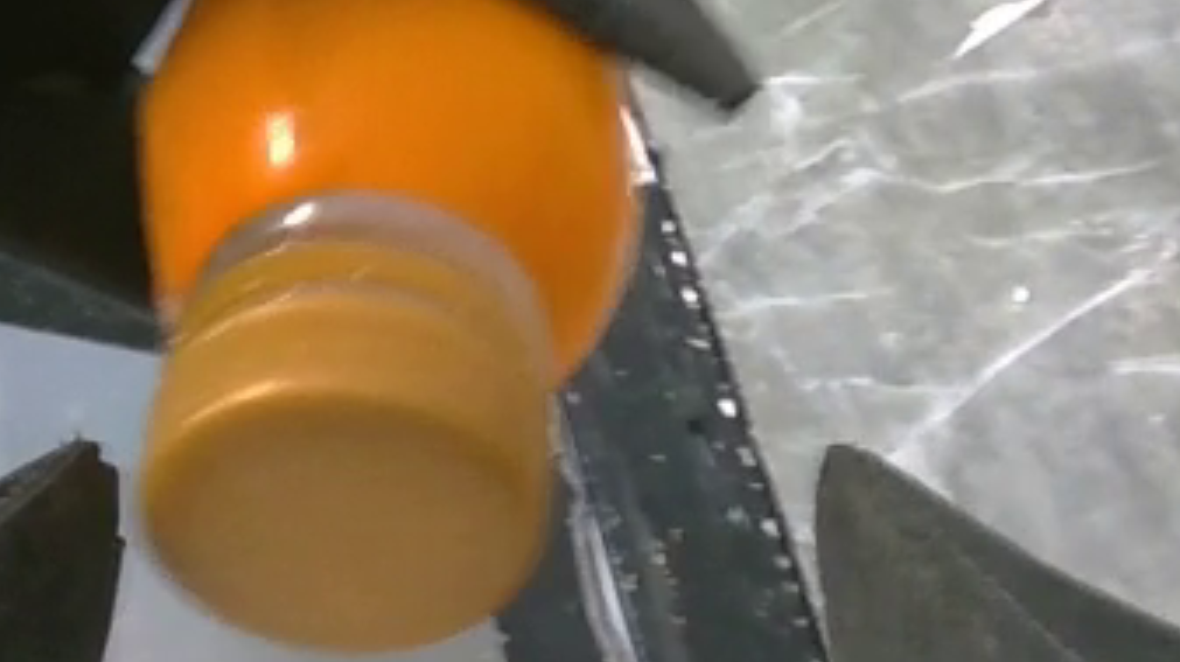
[request] Let me know the depth of the stubby orange bottle at 386,152.
[reply] approximately 14.3 cm
[request] Teleop here, how wide is the cap at 344,464 so I can set the jaws?
[reply] approximately 3.7 cm
[request] Tell me the distance between the camera and the cap at 344,464.
[reply] approximately 12.4 cm
